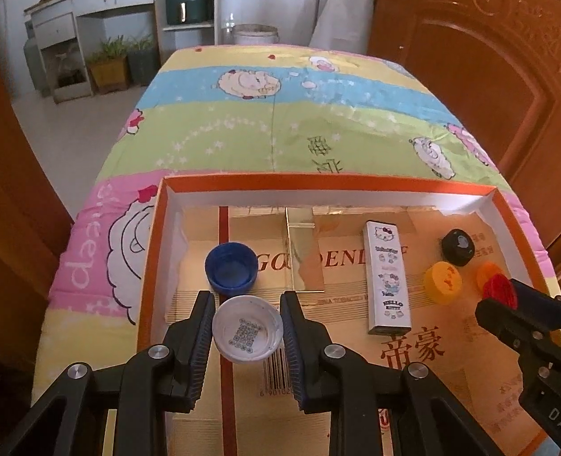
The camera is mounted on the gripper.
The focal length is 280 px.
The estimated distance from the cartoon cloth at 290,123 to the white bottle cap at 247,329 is 8.8 inches.
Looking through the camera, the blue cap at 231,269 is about 6.0 inches away.
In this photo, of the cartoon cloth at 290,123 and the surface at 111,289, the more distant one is the cartoon cloth at 290,123.
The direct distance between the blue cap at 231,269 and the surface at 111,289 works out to 3.1 inches.
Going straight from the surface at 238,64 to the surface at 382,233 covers 14.1 inches.
